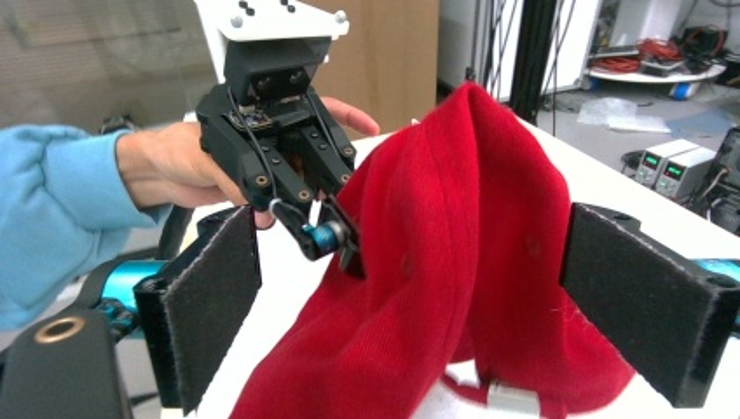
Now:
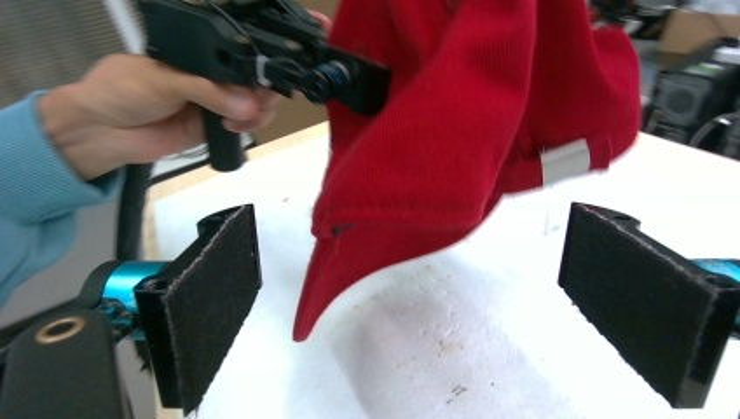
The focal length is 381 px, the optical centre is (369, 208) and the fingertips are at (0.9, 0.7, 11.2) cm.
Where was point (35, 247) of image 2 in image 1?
[95, 249]
